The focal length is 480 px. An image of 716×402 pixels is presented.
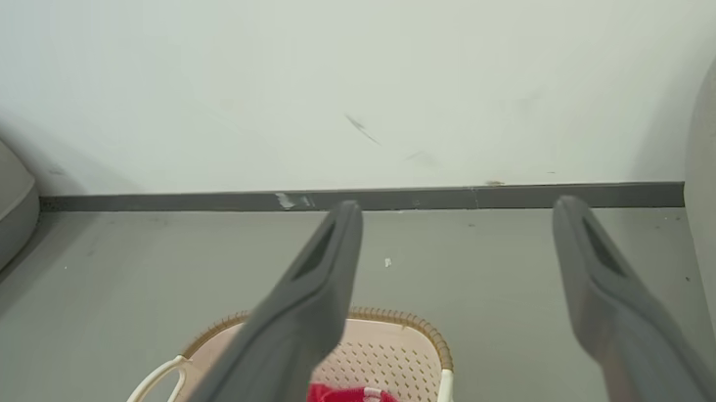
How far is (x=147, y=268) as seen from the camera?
921 millimetres

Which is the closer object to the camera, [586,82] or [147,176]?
[586,82]

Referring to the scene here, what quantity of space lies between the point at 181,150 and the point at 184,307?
274 mm

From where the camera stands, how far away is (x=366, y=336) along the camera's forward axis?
1.618ft

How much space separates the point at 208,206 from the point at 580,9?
76.0cm

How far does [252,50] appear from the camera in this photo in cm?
67.8

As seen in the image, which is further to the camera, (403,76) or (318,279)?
(403,76)

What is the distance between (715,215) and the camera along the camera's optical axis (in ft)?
1.15

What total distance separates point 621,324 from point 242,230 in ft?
2.90

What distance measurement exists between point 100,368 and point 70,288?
243 mm

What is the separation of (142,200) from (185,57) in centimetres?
42.1

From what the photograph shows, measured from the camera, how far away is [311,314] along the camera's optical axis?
82 millimetres

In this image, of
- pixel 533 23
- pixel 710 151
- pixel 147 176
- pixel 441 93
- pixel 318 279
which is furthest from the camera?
pixel 147 176

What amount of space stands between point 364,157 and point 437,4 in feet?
0.92

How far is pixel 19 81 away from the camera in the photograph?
913mm

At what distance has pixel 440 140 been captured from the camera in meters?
0.67

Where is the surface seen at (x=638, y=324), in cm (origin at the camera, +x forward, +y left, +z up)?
(6.6, -4.1, -1.8)

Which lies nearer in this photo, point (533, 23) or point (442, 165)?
point (533, 23)

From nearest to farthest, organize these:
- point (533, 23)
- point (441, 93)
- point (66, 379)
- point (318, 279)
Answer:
point (318, 279), point (533, 23), point (441, 93), point (66, 379)

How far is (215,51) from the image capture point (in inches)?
27.69

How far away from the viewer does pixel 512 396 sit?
51.1 cm

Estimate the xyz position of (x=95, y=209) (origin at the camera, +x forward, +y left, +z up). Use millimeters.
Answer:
(1131, 561, -18)

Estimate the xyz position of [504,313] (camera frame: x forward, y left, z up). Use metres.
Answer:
(0.589, -0.185, -0.142)
